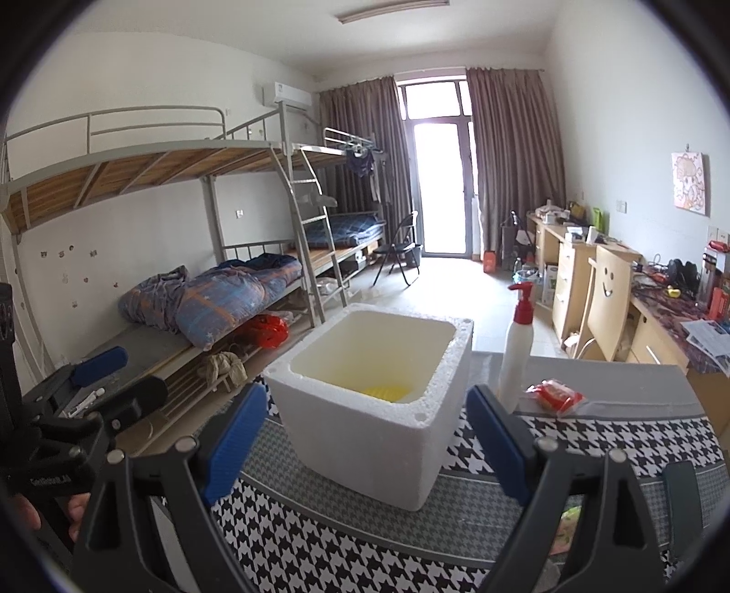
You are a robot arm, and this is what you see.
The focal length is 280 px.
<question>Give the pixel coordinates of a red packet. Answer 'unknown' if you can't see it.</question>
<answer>(555, 395)</answer>
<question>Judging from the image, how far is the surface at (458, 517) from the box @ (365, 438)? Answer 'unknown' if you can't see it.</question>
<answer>About 6.3 inches</answer>
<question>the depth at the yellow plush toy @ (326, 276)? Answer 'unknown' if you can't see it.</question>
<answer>unknown</answer>
